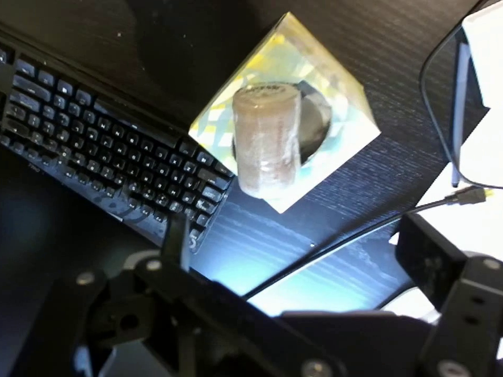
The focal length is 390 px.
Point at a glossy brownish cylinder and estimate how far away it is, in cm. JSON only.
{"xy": [267, 139], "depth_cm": 28.4}
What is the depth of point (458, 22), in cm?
36.5
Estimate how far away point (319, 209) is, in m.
0.493
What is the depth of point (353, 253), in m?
0.516
